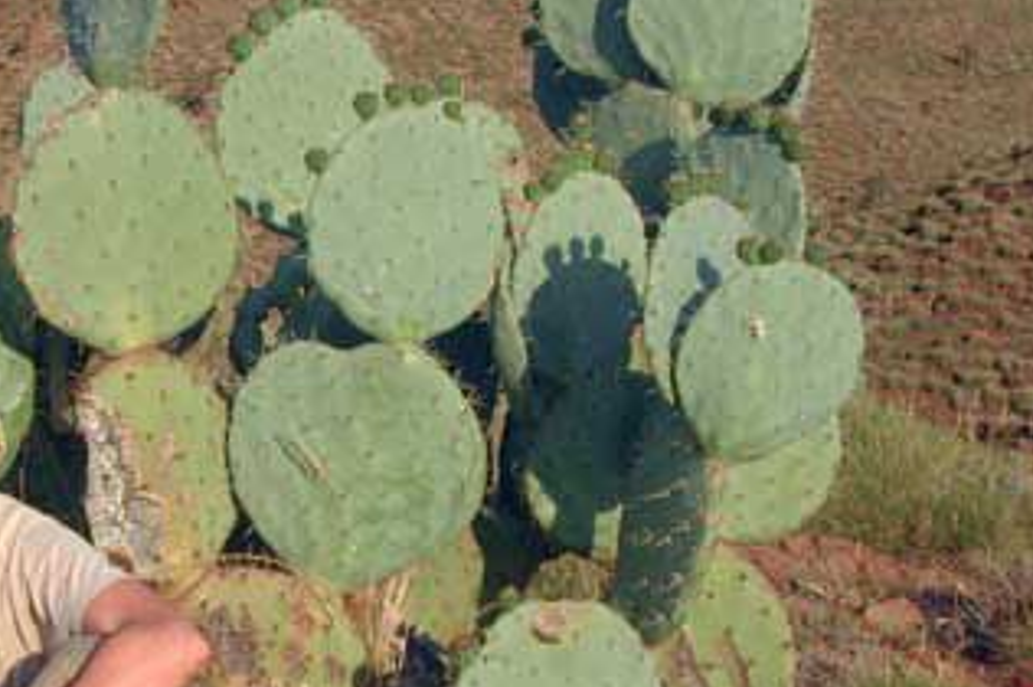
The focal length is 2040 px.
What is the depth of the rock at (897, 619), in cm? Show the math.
Endpoints: (861, 620), (924, 615)
Actual size ≈ 21.8 cm
Size in the image = √((924 − 861)² + (620 − 615)²) = 63 px
Depth = focal length × actual size ÷ size in the image = 2040 × 21.8 ÷ 63 = 705.9 cm
